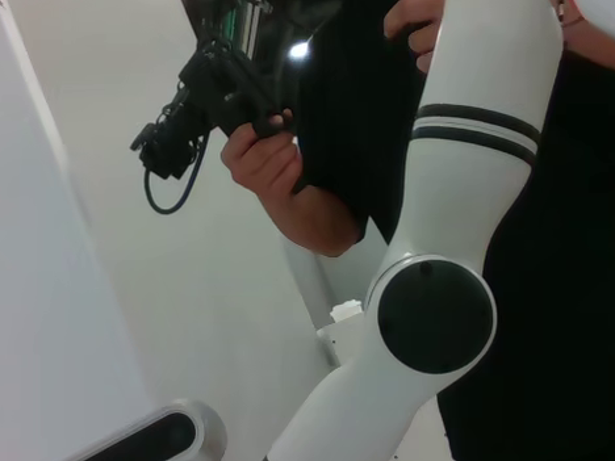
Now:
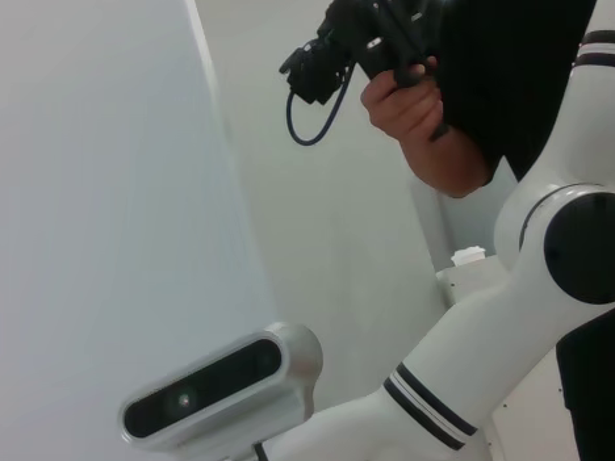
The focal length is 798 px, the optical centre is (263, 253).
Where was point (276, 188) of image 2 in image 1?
[149, 260]
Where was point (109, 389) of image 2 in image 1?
out of view
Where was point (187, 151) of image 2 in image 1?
[40, 240]
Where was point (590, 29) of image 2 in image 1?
[424, 103]
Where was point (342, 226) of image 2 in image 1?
[220, 293]
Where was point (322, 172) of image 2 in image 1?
[195, 240]
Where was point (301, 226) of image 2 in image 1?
[178, 296]
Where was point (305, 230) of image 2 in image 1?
[183, 300]
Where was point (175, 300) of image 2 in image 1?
[38, 400]
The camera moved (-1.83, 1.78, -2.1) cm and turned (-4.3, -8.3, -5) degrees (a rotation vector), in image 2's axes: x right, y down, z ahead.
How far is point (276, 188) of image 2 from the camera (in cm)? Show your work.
Same point in image 1: (149, 260)
Lens distortion: small
Corrected for the turn = (149, 260) rotated by (4.3, 8.3, 5) degrees = (268, 195)
Shift in x = 268 − 276 = -8 px, too small to triangulate
Depth ≈ 187.7 cm
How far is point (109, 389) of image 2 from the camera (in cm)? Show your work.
Same point in image 1: out of view, so can't triangulate
Depth ≈ 76.2 cm
